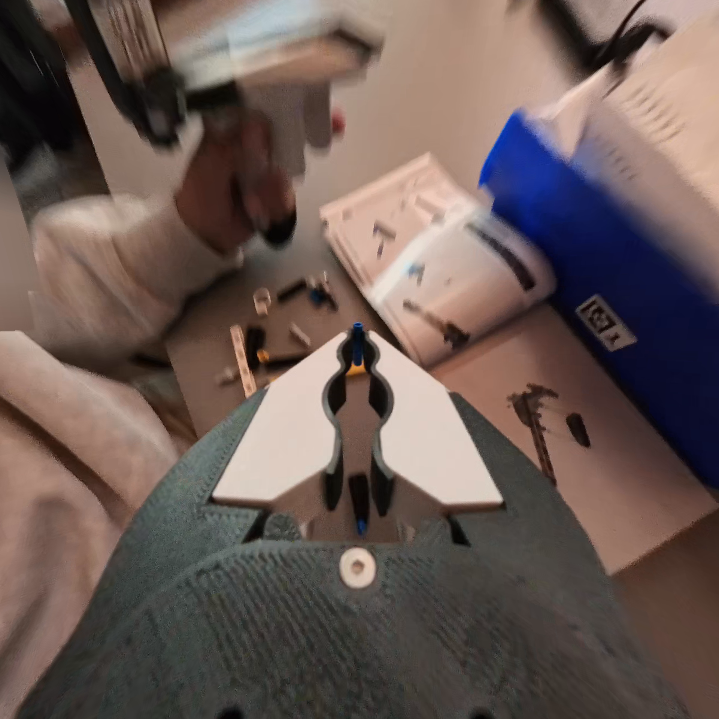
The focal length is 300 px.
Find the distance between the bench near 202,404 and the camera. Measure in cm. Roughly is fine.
approx. 27cm
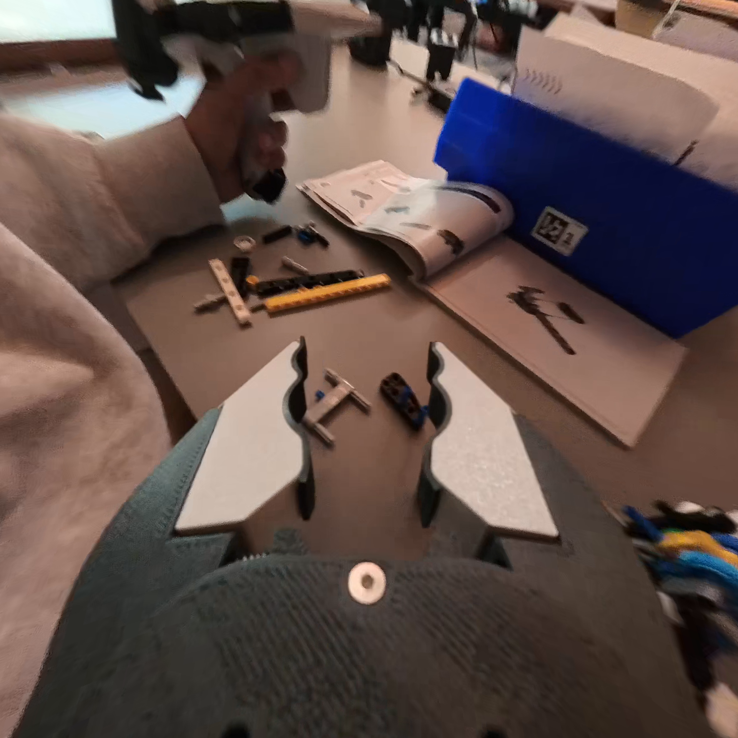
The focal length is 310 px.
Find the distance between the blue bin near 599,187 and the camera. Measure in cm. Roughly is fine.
approx. 24cm
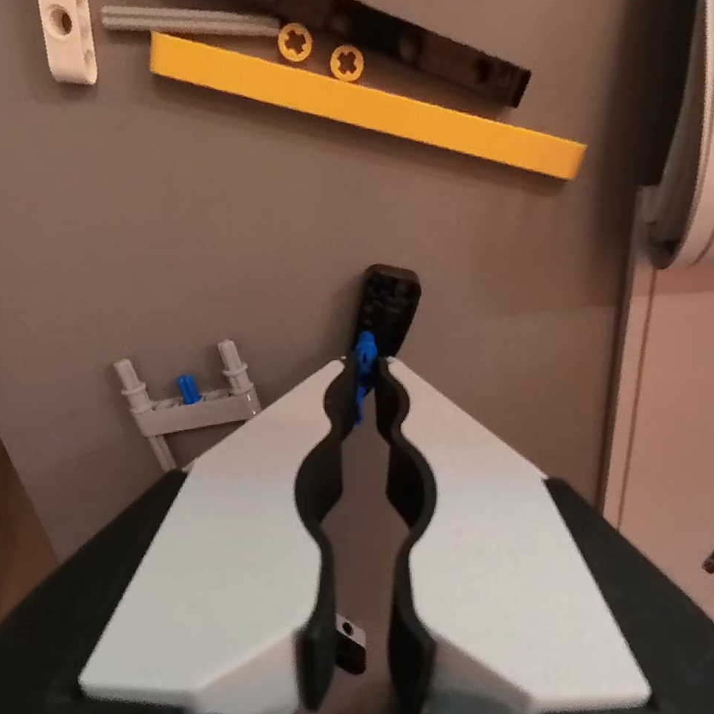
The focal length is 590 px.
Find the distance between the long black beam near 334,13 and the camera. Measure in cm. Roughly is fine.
approx. 14cm
